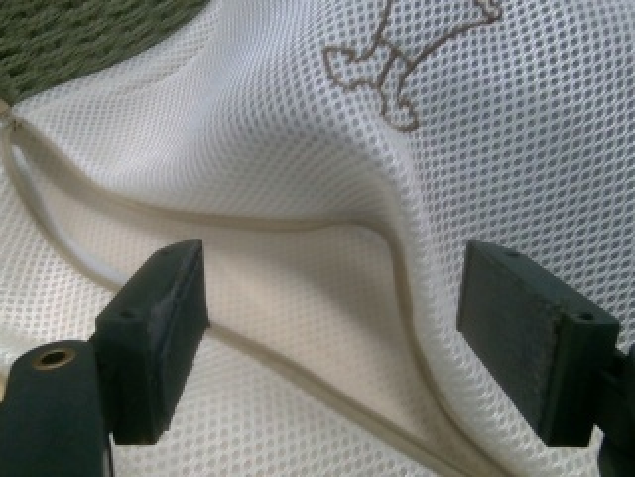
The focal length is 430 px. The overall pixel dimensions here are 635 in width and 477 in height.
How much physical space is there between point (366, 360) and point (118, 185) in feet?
0.470

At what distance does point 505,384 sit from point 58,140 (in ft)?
0.752

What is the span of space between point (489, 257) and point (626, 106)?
103 millimetres

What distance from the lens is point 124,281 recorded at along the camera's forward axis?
18.9 cm

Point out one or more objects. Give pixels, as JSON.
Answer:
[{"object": "mesh", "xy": [568, 128]}, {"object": "drawstring", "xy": [399, 289]}]

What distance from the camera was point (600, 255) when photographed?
15.5 cm

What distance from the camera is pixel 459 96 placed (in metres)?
0.154

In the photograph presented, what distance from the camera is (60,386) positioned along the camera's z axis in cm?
5.8

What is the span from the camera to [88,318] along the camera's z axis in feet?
0.591

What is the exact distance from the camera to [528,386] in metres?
0.081

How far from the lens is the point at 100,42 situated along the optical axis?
0.792 ft

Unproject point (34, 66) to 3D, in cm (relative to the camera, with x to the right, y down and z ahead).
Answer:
(-15.2, -9.2, 22.1)

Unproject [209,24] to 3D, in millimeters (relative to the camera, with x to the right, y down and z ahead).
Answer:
(-72, -141, 280)

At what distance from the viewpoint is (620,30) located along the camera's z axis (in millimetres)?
155

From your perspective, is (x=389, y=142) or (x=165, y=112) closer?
(x=389, y=142)

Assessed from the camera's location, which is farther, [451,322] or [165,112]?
[165,112]

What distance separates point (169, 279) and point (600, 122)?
151 mm

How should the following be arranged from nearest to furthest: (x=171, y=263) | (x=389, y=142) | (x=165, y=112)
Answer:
(x=171, y=263) < (x=389, y=142) < (x=165, y=112)
